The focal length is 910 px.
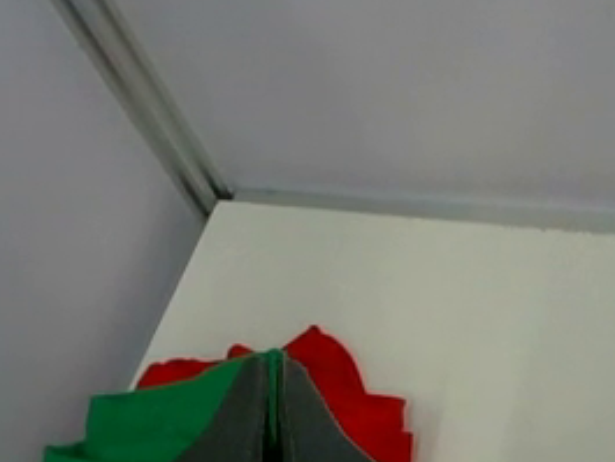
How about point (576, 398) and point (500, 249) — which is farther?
point (500, 249)

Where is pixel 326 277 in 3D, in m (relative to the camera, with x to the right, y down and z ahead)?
(0.015, 0.038, 0.744)

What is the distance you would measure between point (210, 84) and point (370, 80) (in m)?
0.142

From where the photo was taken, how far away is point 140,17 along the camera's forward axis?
0.702 m

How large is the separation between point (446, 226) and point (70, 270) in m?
0.301

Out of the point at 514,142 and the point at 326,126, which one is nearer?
the point at 514,142

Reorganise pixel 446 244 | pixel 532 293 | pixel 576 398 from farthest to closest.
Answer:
pixel 446 244, pixel 532 293, pixel 576 398

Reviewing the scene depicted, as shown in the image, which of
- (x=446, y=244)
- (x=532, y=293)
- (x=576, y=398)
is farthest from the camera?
(x=446, y=244)

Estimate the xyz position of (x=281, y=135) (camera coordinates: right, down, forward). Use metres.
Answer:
(-0.021, -0.078, 0.763)

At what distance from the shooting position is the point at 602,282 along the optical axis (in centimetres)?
65.9

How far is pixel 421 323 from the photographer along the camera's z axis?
68.7 centimetres

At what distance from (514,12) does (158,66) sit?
30.0 centimetres

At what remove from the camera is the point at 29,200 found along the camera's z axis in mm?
668

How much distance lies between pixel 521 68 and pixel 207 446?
0.545m

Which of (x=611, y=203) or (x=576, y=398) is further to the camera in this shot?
(x=611, y=203)

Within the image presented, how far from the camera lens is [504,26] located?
1.924 ft

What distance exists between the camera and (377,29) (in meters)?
0.627

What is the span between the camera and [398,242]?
74.1 centimetres

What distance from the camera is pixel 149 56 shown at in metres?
0.739

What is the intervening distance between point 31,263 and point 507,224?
1.199ft

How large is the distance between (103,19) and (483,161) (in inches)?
12.19

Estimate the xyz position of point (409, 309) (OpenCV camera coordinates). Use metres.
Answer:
(0.078, 0.061, 0.698)

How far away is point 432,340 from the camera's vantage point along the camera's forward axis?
675 millimetres
